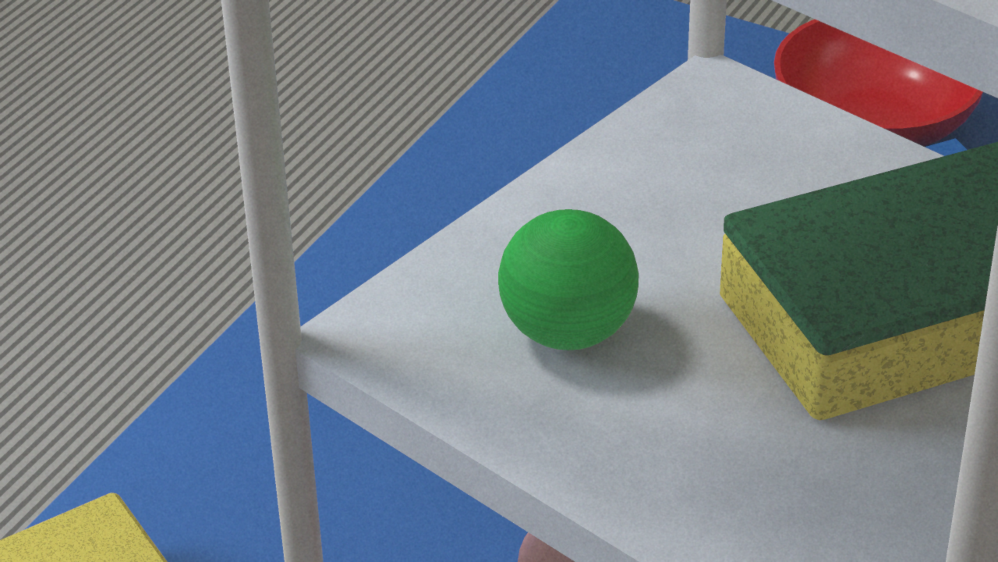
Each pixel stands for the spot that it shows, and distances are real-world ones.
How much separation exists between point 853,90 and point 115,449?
441 millimetres

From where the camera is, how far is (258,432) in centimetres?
100.1

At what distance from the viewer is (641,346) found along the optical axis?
695mm

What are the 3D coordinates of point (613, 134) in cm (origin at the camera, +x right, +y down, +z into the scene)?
(4.0, -5.1, 78.1)

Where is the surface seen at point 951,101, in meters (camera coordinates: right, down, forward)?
(0.234, -0.093, 1.167)

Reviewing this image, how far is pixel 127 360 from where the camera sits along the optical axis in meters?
2.05

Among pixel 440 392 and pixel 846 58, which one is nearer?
pixel 440 392

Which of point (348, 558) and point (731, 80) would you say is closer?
point (731, 80)

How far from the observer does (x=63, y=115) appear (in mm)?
2350

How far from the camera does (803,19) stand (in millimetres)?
2464

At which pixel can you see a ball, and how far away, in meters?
(568,279), 0.666 meters

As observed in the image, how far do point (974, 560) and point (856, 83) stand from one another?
27.51 inches

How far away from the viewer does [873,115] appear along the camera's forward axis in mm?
1172

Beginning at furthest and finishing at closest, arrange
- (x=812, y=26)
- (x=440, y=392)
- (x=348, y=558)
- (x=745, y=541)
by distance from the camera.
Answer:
(x=812, y=26)
(x=348, y=558)
(x=440, y=392)
(x=745, y=541)

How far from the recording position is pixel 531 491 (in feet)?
2.12

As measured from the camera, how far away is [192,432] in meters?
1.00

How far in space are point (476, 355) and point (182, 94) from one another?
172.8cm
